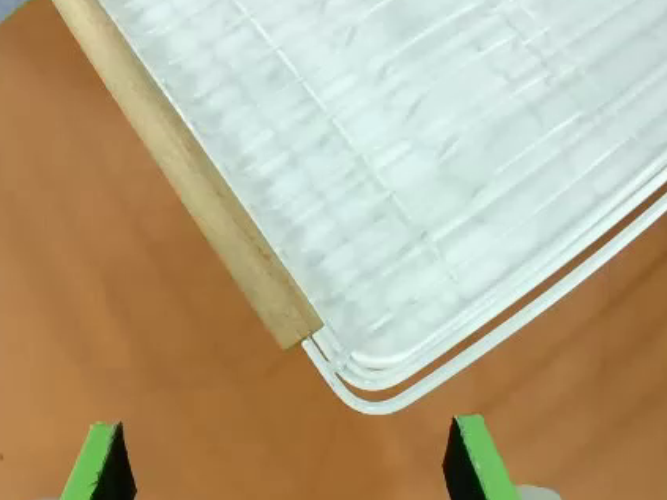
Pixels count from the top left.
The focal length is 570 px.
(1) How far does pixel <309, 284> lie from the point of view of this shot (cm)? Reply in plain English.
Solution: Pixel <309, 284> appears at a camera distance of 29.4 cm.
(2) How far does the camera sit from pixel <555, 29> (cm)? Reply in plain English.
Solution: Along the camera's viewing axis, pixel <555, 29> is 31.0 cm out.
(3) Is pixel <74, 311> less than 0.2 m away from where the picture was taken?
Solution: No
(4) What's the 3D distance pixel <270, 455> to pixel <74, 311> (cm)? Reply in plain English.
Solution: As the crow flies, pixel <270, 455> to pixel <74, 311> is 13.5 cm.
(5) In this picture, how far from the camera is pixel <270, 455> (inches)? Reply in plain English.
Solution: In camera coordinates, pixel <270, 455> has a depth of 11.1 in.
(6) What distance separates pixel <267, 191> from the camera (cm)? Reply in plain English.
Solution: The camera is separated from pixel <267, 191> by 30.1 cm.
